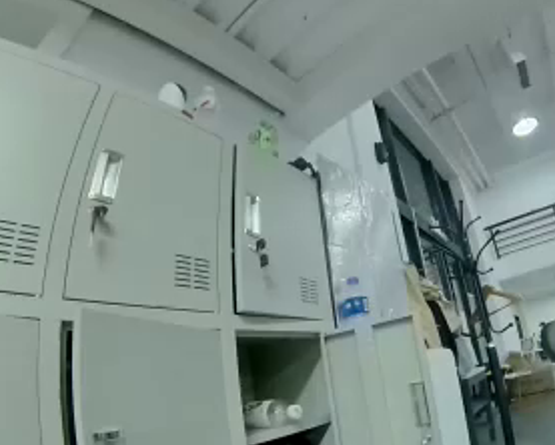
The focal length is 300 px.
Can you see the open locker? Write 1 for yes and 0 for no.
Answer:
1
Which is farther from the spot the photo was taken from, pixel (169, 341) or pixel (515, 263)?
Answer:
pixel (515, 263)
